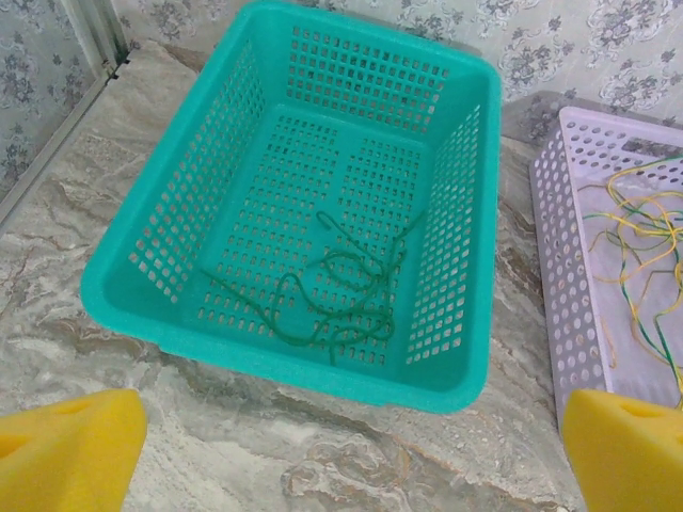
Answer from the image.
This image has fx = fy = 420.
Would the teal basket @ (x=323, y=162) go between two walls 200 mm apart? No.
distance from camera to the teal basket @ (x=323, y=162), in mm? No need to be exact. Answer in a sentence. The teal basket @ (x=323, y=162) appears at a camera distance of 458 mm.
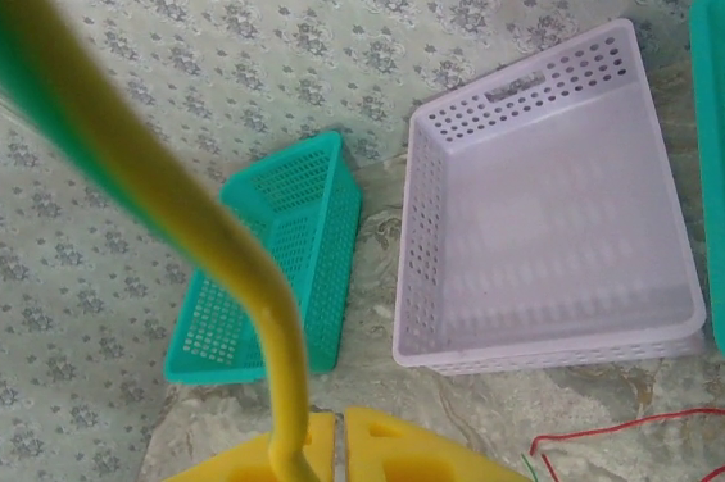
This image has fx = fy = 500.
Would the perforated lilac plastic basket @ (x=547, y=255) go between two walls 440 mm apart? Yes.
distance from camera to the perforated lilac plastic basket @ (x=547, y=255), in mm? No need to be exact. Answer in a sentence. The perforated lilac plastic basket @ (x=547, y=255) appears at a camera distance of 516 mm.
